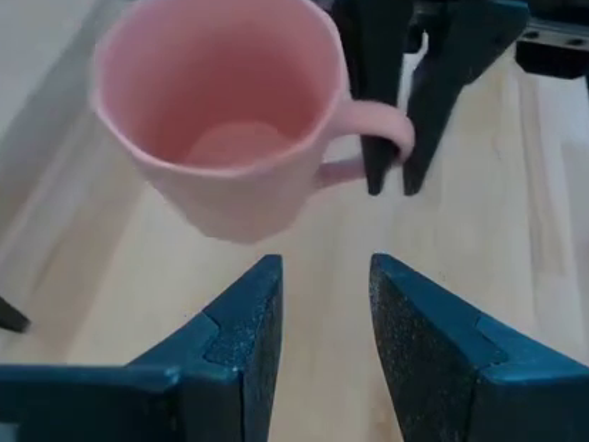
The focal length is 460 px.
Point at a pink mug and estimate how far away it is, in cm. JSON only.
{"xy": [225, 105], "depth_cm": 19.9}
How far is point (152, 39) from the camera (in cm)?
16.4
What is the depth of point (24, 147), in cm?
44.1
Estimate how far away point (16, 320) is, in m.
0.341
